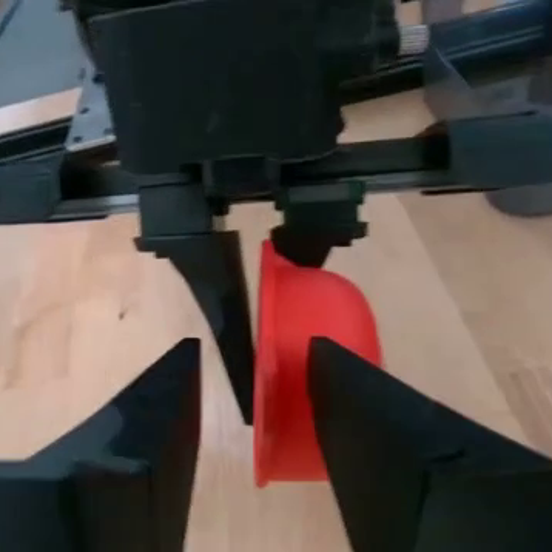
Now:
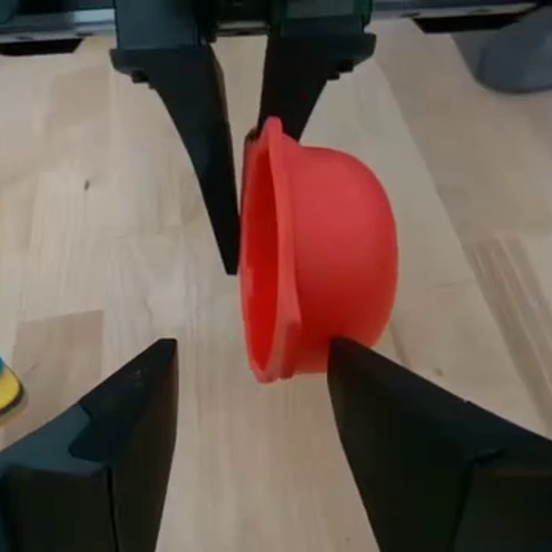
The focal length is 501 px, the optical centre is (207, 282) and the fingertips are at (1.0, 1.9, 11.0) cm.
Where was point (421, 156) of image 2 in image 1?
[443, 282]
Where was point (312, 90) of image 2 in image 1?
[318, 256]
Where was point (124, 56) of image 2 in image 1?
[146, 243]
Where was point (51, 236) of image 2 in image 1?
[87, 364]
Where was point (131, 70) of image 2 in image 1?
[153, 251]
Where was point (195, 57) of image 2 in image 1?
[206, 240]
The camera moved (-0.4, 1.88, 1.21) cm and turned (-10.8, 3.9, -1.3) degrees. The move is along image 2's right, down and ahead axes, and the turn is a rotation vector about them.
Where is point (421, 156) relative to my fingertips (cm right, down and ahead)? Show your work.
Match in image 1: (443, 282)
Lens distortion: small
Without the rotation = (443, 282) rotated by (10.8, -3.9, 1.3) degrees = (407, 193)
Parallax in y = 193 - 156 = 37 px
Pixels from centre = 193 - 282 = -89 px
Depth = (focal length × move down - pixels from centre × move ahead) / parallax = (501 × 1.88 - (-89) × 1.21) / 37 = (941.88 - (-107.69)) / 37 = 1049.57 / 37 = 28.4 cm
Right of the camera = (x - centre x) × depth / focal length = (421 - 207) × 28.4 / 501 = 12.1 cm
Down from the camera = (y - centre y) × depth / focal length = (156 - 282) × 28.4 / 501 = -7.1 cm
From the fingertips = (right, down, depth) - fingertips = (12.1, -7.1, 28.4) - (1.0, 1.9, 11.0) = (11.1, -9.0, 17.4) cm
If I closed now, would that point be between the fingertips? no
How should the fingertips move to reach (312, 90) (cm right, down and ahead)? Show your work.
Match in image 1: (318, 256)
Lens distortion: small
Without the rotation = (318, 256) rotated by (10.8, -3.9, 1.3) degrees = (287, 162)
Parallax in y = 162 - 90 = 72 px
Pixels from centre = 162 - 282 = -120 px
Depth = (focal length × move down - pixels from centre × move ahead) / parallax = (501 × 1.88 - (-120) × 1.21) / 72 = (941.88 - (-145.2)) / 72 = 1087.08 / 72 = 15.1 cm
Right of the camera = (x - centre x) × depth / focal length = (312 - 207) × 15.1 / 501 = 3.2 cm
Down from the camera = (y - centre y) × depth / focal length = (90 - 282) × 15.1 / 501 = -5.8 cm
From the fingertips = (right, down, depth) - fingertips = (3.2, -5.8, 15.1) - (1.0, 1.9, 11.0) = (2.2, -7.7, 4.1) cm
If I closed now, would that point be between the fingertips? no
